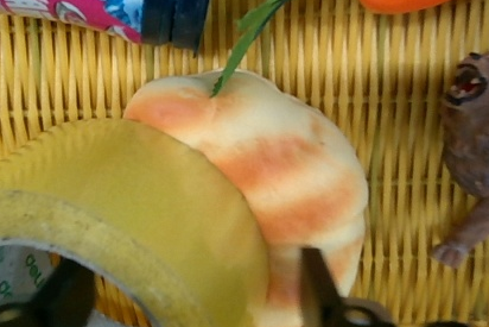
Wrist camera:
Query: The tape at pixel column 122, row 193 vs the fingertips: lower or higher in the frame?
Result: Higher.
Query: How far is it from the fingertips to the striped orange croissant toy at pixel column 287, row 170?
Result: 5.1 centimeters.
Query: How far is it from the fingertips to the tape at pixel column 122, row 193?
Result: 5.8 centimeters.
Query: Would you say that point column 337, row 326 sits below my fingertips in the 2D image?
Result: Yes.
